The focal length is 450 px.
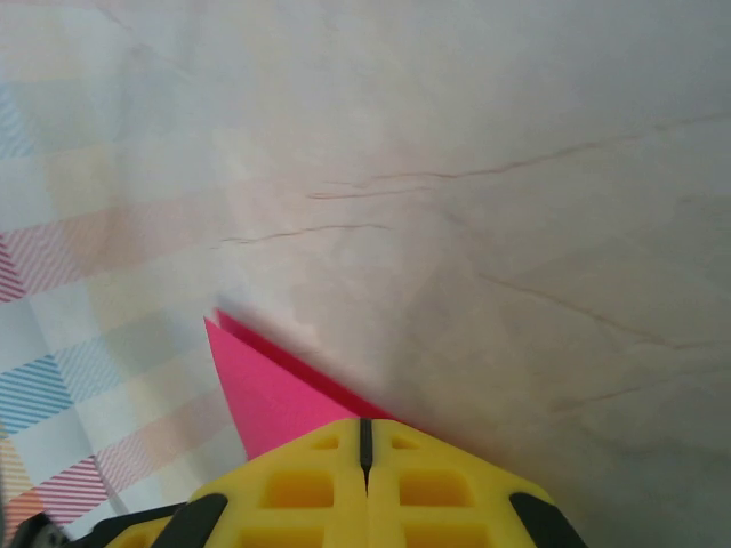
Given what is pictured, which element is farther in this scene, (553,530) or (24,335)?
(24,335)

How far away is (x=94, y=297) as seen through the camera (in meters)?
0.271

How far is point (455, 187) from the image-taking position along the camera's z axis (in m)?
0.067

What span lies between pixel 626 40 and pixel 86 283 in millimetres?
302

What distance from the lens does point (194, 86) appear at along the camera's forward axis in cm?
10.8

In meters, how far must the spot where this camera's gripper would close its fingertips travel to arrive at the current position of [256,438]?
0.076

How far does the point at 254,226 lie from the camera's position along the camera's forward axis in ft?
0.364

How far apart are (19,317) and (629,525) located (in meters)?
0.716

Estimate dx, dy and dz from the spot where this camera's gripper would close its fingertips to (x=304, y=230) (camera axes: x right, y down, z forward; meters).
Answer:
(-0.013, -0.045, 0.004)

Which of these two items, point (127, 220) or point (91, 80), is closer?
point (91, 80)

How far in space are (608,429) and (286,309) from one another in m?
0.075

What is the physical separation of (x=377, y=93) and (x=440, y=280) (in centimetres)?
3.2

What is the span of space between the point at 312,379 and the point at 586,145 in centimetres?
8.5

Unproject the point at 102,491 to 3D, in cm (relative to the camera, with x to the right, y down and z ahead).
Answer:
(-40.2, 33.6, 69.2)

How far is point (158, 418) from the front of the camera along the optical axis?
0.261 m

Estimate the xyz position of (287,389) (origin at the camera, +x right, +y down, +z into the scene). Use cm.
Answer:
(-2.0, 3.1, 12.3)

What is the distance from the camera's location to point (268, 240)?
0.355 ft

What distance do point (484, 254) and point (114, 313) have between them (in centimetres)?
23.8

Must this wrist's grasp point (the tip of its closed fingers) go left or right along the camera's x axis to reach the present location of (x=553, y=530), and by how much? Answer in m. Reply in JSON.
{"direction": "right", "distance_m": 0.022}

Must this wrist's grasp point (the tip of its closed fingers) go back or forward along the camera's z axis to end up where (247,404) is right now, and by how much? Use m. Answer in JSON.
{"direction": "forward", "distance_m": 0.057}

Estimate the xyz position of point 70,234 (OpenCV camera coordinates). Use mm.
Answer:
(-168, -24, 258)

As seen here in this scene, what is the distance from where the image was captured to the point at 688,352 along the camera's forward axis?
0.052 m

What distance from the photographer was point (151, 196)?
15.2 cm

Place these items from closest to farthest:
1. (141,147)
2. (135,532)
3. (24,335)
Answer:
(141,147)
(135,532)
(24,335)

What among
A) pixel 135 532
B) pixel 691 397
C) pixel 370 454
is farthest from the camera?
pixel 135 532

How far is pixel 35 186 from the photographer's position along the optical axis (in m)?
0.283

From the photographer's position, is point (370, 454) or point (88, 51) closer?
point (370, 454)
